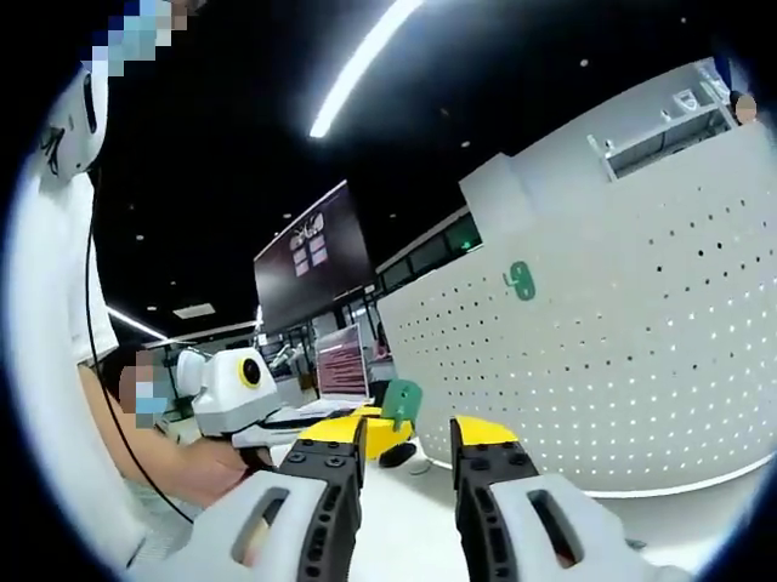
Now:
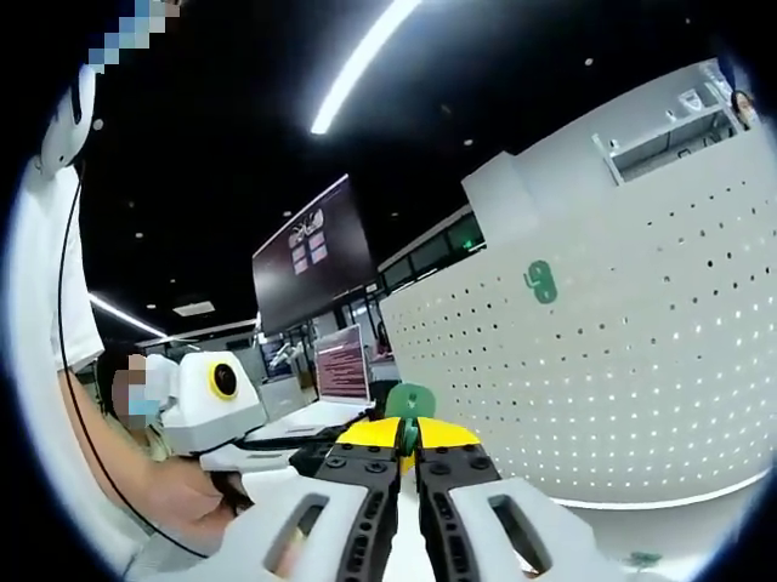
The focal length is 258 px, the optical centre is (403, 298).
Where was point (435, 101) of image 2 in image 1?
[433, 102]
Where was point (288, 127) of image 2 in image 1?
[288, 131]
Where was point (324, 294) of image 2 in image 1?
[324, 295]
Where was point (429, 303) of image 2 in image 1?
[421, 302]
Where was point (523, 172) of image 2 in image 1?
[521, 173]
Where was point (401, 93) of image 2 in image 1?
[398, 97]
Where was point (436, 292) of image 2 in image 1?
[428, 292]
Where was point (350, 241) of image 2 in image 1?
[348, 244]
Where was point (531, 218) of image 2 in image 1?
[528, 219]
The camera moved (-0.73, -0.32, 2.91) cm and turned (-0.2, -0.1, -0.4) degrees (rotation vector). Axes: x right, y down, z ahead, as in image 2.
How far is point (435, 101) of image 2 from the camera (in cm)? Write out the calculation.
Match in image 1: (433, 102)
Lens distortion: too large to triangulate
Estimated depth: about 173.7 cm
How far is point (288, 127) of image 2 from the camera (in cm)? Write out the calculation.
Match in image 1: (288, 131)
Lens distortion: too large to triangulate
Estimated depth: about 161.6 cm
